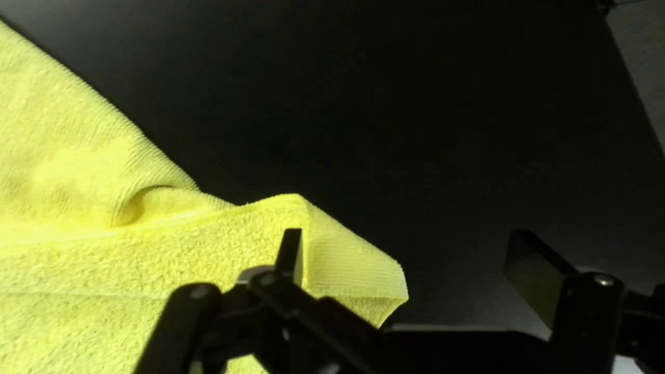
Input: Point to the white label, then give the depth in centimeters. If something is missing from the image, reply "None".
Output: None
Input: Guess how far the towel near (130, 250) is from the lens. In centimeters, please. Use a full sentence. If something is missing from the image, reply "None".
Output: The camera's distance to the towel near (130, 250) comes out to 19.3 centimeters.
